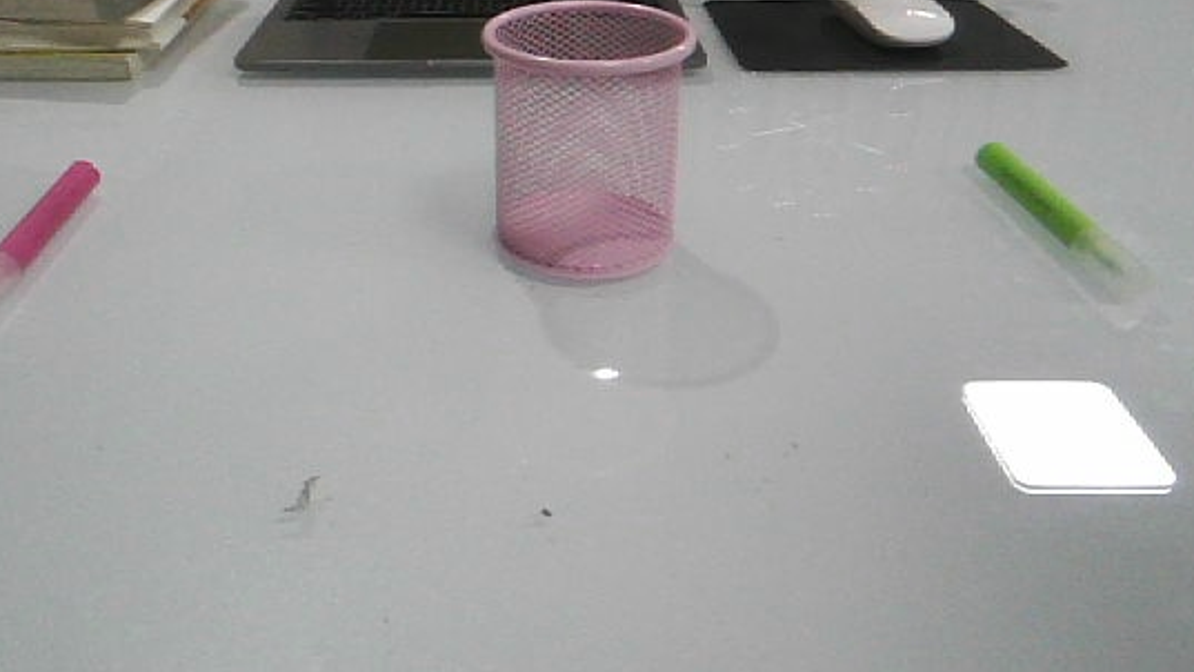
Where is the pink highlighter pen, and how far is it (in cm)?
(36, 234), 48.1 cm
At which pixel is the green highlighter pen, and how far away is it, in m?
(1001, 165), 0.535 m
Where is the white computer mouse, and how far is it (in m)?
(894, 16), 0.733 m
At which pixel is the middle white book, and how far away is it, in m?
(154, 25), 0.705 m
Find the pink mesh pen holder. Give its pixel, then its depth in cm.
(588, 92), 42.7 cm
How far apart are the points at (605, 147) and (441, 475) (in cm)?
14.8
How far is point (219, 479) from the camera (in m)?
0.355
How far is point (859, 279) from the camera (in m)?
0.469
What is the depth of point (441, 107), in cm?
66.2
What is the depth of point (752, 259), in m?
0.483
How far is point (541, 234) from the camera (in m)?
0.459
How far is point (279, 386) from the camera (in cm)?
40.2
